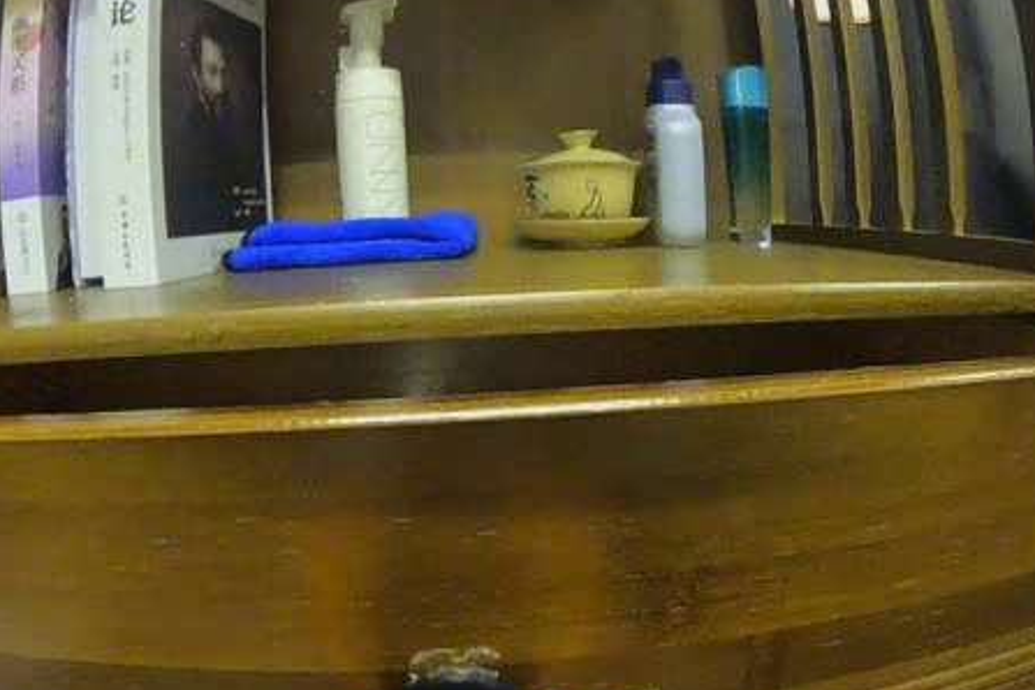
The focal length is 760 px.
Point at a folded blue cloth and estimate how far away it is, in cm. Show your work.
Location: (350, 239)
Edge pixels: (236, 249), (478, 233)
Size in the image = √((478 - 236)² + (249 - 233)²) = 243 px
Real size ≈ 14.0 cm
Distance = focal length · real size / size in the image = 760 · 14.0 / 243 = 43.8 cm
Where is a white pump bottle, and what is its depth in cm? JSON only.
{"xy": [371, 114], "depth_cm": 43.5}
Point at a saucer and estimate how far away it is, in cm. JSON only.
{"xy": [584, 235], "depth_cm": 44.5}
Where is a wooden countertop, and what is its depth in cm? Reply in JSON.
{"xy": [441, 299], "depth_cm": 23.2}
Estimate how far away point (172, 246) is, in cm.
37.5
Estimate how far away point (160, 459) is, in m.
0.132
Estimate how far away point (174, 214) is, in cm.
37.5
